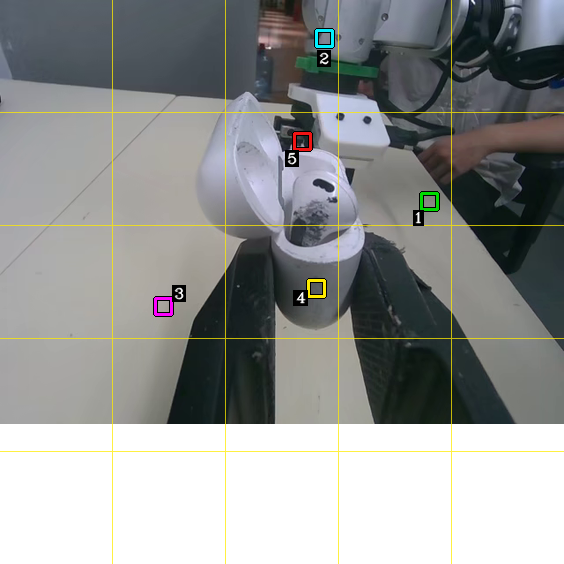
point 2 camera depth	239 millimeters
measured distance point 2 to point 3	213 millimeters
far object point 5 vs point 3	point 5
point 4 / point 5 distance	218 millimeters
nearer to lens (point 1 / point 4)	point 4
